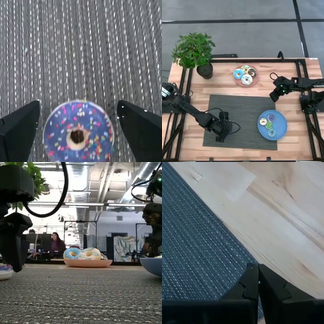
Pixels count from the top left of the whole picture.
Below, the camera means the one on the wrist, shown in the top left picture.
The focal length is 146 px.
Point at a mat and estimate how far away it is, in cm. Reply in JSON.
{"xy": [65, 54], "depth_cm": 12.2}
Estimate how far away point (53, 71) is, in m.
0.12
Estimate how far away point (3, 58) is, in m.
0.13
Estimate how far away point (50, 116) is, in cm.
10.6
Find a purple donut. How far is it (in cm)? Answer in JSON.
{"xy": [77, 133], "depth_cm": 10.1}
